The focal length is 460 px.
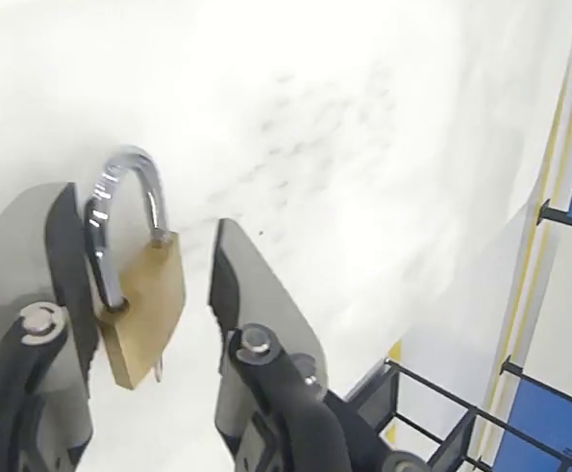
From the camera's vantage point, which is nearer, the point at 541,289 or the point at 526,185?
the point at 526,185

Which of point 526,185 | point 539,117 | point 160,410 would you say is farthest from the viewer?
point 526,185

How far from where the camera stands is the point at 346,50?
0.217 meters

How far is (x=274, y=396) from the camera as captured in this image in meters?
0.083

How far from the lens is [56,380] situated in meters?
0.079

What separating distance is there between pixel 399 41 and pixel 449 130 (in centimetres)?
10.2

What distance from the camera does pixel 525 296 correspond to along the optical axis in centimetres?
424.3

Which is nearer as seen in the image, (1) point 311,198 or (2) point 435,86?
(1) point 311,198

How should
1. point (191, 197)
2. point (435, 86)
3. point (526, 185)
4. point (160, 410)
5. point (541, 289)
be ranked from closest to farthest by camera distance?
point (191, 197) → point (160, 410) → point (435, 86) → point (526, 185) → point (541, 289)

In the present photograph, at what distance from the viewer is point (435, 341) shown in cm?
294.3

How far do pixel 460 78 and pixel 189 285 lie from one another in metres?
0.228

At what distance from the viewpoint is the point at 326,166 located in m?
0.237

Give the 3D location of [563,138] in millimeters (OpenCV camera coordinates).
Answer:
(1761, -626, 3402)

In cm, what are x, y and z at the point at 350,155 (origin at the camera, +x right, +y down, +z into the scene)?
(3.2, -4.1, 25.0)

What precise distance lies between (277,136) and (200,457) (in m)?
0.181

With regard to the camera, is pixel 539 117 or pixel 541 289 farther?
pixel 541 289

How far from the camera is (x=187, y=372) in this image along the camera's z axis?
21.4 centimetres

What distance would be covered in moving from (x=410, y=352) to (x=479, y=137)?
2.481 m

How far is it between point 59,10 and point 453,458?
251.0cm

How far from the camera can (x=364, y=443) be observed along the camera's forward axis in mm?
89

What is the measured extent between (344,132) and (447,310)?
284.5 centimetres

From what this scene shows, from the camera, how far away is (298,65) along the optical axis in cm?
19.6

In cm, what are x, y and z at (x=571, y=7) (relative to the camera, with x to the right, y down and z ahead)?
(24.3, -19.7, 44.8)
